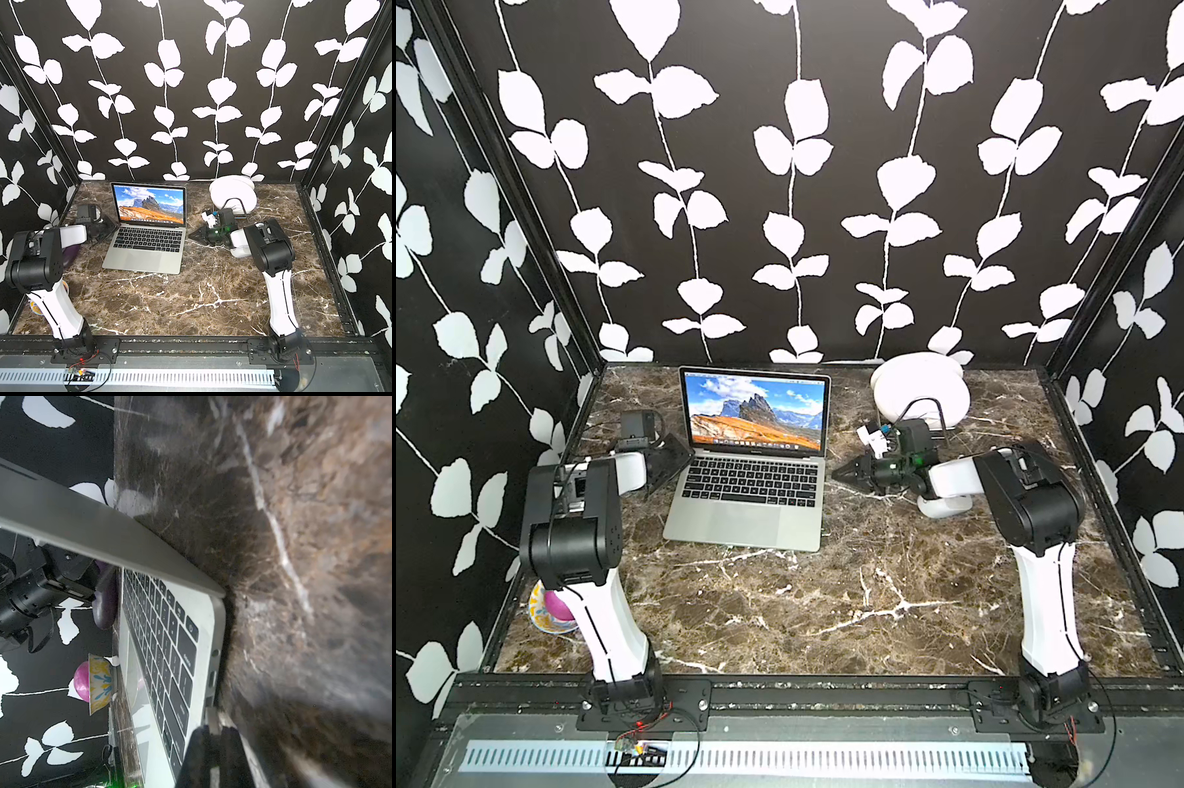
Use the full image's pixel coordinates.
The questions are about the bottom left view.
Query: Estimate the camera's range to the spot at (144, 478). (Unit: inches)
Result: 10.6 inches
Query: If I'm looking through this camera, how far away is the spot at (222, 693) (inches)?
Result: 4.6 inches
Query: If you measured from the camera, would the spot at (230, 764) or the spot at (165, 644) be closer?
Result: the spot at (230, 764)
Query: Which of the two, the spot at (187, 521) or the spot at (160, 750), is further from the camera?
Result: the spot at (160, 750)
Query: Please give distance of the spot at (165, 644) from the spot at (187, 521). (Unit: inches)
Result: 3.0 inches
Query: How far is the spot at (186, 504) from me, looking through this camera (inches)?
Result: 6.2 inches
Query: Between the spot at (186, 504) and the spot at (222, 693), how far is it (inches)?
Result: 4.2 inches
Query: In three-dimensional space, how far apart are the spot at (230, 764) and the spot at (144, 478) (inches)?
Result: 10.3 inches
